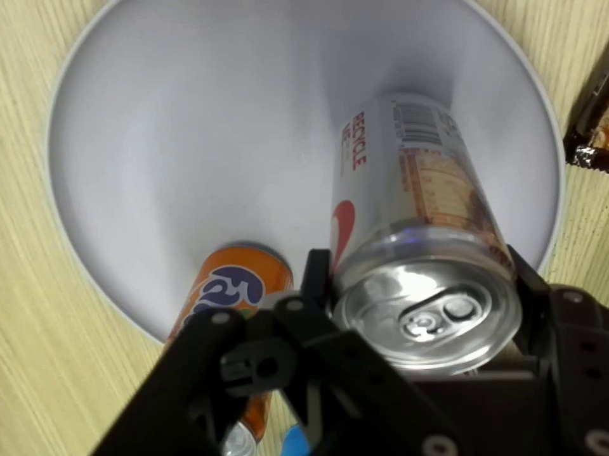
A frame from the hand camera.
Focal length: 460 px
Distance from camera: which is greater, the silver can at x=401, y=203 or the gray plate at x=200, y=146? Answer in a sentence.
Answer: Comparing how far the silver can at x=401, y=203 and the gray plate at x=200, y=146 are from the camera, the farther is the gray plate.
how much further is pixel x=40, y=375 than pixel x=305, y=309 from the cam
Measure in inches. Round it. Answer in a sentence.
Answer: Pixel x=40, y=375 sits deeper in the scene than pixel x=305, y=309, by 10 in.
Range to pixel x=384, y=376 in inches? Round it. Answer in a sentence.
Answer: Pixel x=384, y=376 lies at roughly 3 in from the camera.
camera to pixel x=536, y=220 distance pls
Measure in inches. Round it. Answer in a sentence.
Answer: The distance from the camera to pixel x=536, y=220 is 9 in.
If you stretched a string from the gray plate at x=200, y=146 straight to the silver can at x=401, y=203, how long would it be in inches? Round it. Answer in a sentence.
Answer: From the gray plate at x=200, y=146 to the silver can at x=401, y=203 it is 5 in.
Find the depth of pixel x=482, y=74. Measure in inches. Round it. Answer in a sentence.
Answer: Measured from the camera, pixel x=482, y=74 is 8 in away.
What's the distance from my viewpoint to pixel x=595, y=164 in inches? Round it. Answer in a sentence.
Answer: Pixel x=595, y=164 lies at roughly 8 in from the camera.
